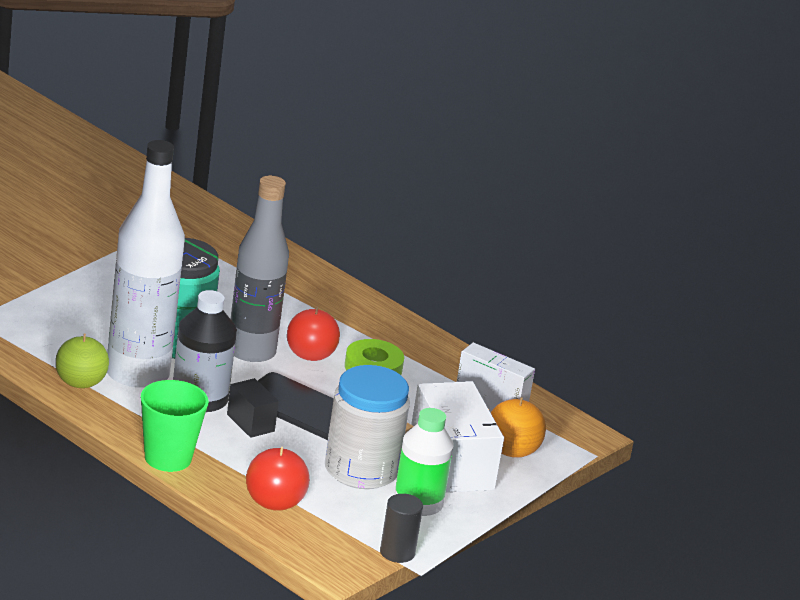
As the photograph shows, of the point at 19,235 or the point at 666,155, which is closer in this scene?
the point at 19,235

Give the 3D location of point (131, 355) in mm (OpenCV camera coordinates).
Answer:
(-313, 65, 3279)

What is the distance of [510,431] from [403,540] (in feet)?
0.818

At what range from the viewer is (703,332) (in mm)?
5157

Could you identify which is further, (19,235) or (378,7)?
(378,7)

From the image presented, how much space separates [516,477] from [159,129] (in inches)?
96.47

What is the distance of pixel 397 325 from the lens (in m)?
3.501

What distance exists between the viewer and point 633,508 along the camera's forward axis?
182.44 inches

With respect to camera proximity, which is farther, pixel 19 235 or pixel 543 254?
pixel 543 254

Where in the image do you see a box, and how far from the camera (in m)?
[465,433], 3.174 m

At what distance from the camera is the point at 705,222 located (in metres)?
5.525

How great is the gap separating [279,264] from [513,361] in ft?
0.979

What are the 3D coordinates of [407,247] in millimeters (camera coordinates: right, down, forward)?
(14, -98, 5282)

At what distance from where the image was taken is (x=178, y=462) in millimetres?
3157

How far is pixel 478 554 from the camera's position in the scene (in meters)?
4.464

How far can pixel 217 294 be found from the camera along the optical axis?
324.0 centimetres

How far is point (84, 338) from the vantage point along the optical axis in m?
3.260

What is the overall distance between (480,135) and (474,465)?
2584 mm
